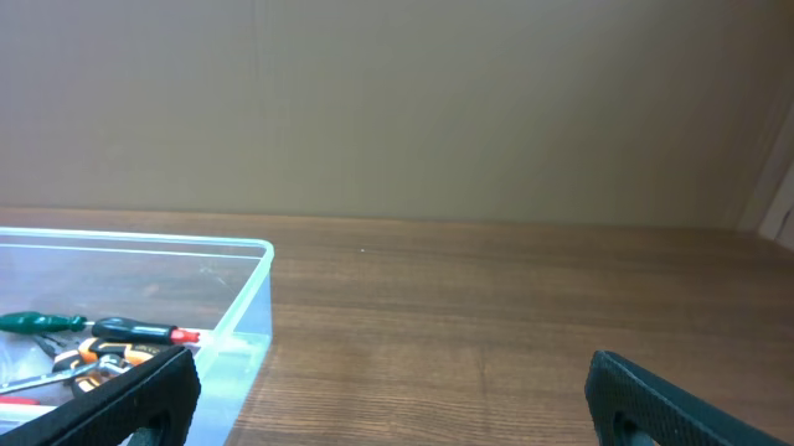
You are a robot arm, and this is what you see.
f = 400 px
The gap from the gripper tips to the container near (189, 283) is around 32 centimetres.
To grasp the screwdriver near (29, 322), the jaws have to slide left.
The range from the camera to the screwdriver near (29, 322) is 36 centimetres.
